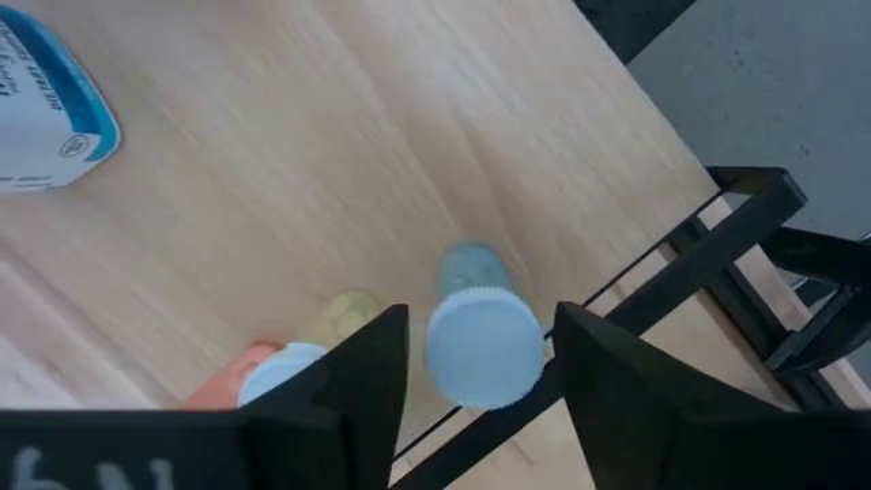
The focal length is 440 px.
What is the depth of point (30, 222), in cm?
15.2
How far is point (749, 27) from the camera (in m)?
0.91
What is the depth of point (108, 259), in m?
0.15
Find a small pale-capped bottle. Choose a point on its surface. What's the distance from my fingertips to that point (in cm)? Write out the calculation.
Where the fingertips would meet: pixel (481, 323), depth ≈ 10.9 cm
Small pale-capped bottle: pixel (482, 339), depth ≈ 9.1 cm
Ahead = object depth - fingertip depth = 9.1 - 10.9 = -1.8 cm
Right of the fingertips ≈ -0.2 cm
Down from the fingertips ≈ 0.0 cm
Distance = √(ahead² + right² + down²) = √((-1.8)² + (-0.2)² + 0.0²) = 1.8 cm
